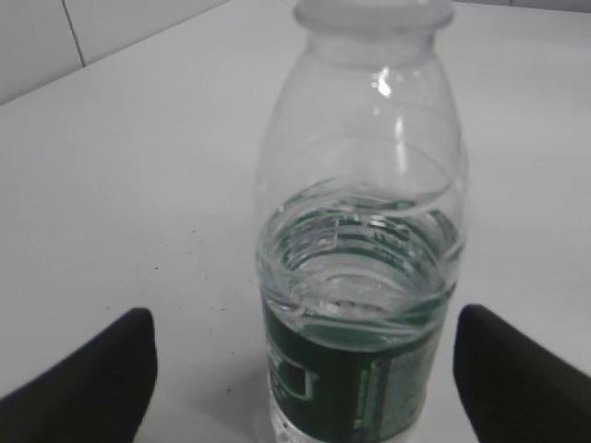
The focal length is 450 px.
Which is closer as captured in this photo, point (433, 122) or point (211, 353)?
point (211, 353)

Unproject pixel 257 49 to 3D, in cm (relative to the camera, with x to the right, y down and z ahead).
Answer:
(-4.4, -18.1, 52.5)

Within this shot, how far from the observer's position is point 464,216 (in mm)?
280

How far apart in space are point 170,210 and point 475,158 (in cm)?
21.9

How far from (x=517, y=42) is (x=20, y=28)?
20.57 inches

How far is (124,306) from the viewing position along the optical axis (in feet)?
0.773

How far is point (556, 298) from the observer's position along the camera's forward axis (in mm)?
230

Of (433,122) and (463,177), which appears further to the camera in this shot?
(433,122)

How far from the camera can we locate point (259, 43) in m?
0.539

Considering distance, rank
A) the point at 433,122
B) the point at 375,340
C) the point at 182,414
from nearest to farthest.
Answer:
the point at 375,340, the point at 182,414, the point at 433,122

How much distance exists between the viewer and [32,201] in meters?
0.310

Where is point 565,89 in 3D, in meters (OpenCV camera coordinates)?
(0.247, -0.107, 0.419)

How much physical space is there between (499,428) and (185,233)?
0.718 ft

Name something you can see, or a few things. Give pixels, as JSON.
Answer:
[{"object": "bottle", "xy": [362, 278]}]

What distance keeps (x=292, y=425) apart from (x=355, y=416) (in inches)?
1.14

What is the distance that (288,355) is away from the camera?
0.446 ft

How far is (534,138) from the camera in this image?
35.3cm

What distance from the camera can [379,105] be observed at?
398 millimetres
